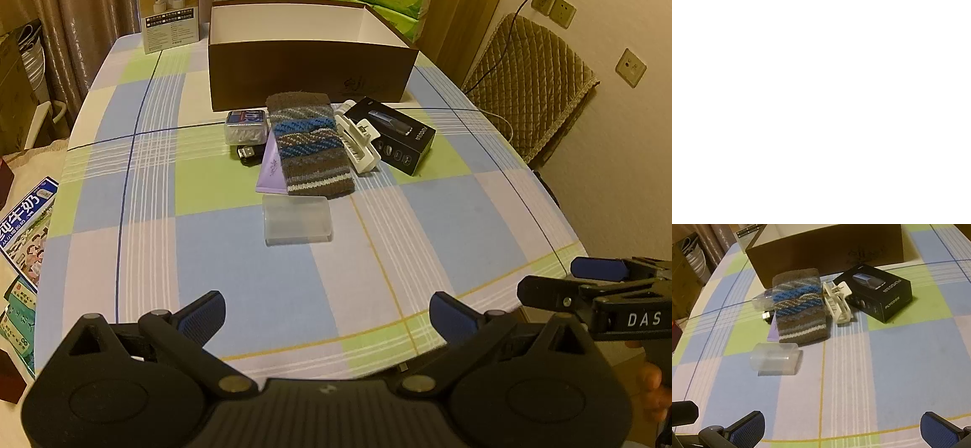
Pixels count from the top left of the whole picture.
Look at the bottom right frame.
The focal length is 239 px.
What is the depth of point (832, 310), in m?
0.423
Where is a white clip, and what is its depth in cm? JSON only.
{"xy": [839, 303], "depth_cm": 41.3}
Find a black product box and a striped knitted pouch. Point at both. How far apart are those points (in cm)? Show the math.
Black product box: pixel (877, 292), depth ~ 38.5 cm
Striped knitted pouch: pixel (800, 304), depth ~ 41.4 cm
Difference across the image ~ 13.4 cm
Depth difference = 41.4 - 38.5 = 2.9 cm
Total distance = sqrt(difference across the image**2 + depth difference**2) = sqrt(13.4**2 + 2.9**2) = 13.7 cm
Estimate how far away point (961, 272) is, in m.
0.441
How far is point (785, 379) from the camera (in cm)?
37.4
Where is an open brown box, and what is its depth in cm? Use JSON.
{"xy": [830, 244], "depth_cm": 46.4}
